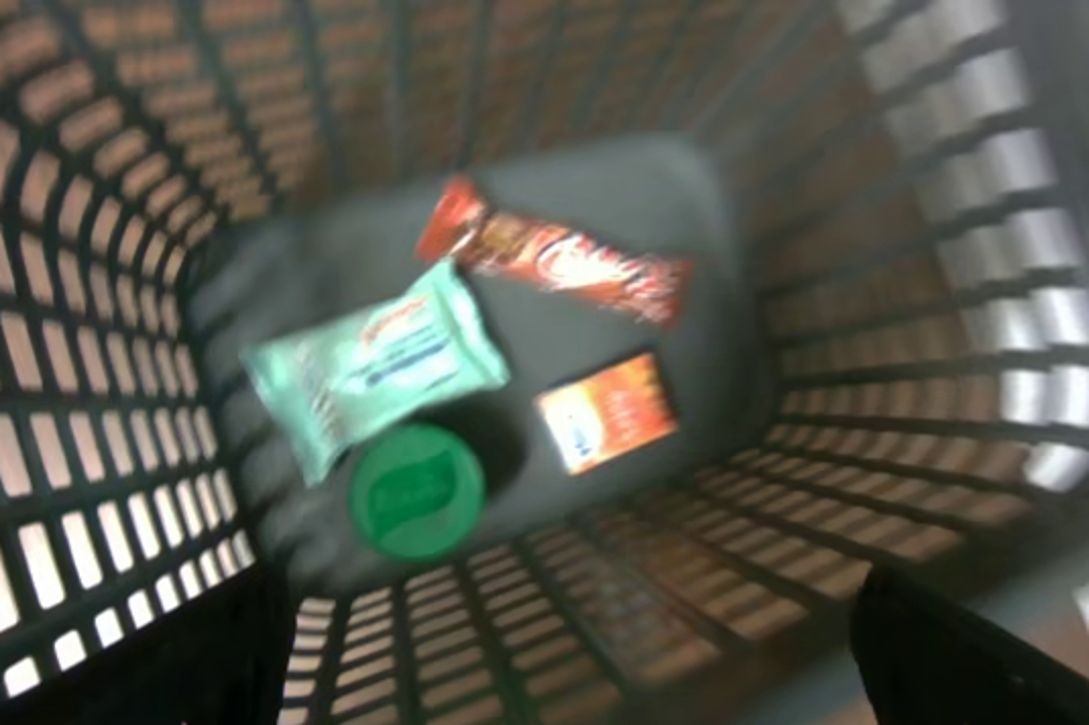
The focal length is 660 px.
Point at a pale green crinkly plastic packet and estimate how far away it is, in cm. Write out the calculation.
Pixel: (404, 355)
Edge pixels: (278, 419), (480, 318)
Span in the image = √((480 − 278)² + (419 − 318)²) = 226 px
Real span ≈ 12.9 cm
Depth = focal length × real span ÷ span in the image = 660 × 12.9 ÷ 226 = 37.7 cm
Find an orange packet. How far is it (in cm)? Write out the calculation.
Pixel: (607, 414)
Edge pixels: (551, 437), (661, 393)
Span in the image = √((661 − 551)² + (437 − 393)²) = 118 px
Real span ≈ 7.4 cm
Depth = focal length × real span ÷ span in the image = 660 × 7.4 ÷ 118 = 41.4 cm
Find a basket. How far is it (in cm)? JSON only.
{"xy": [941, 394], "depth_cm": 33.3}
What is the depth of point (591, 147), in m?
0.438
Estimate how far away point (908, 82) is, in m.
0.305
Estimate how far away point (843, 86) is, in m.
0.338
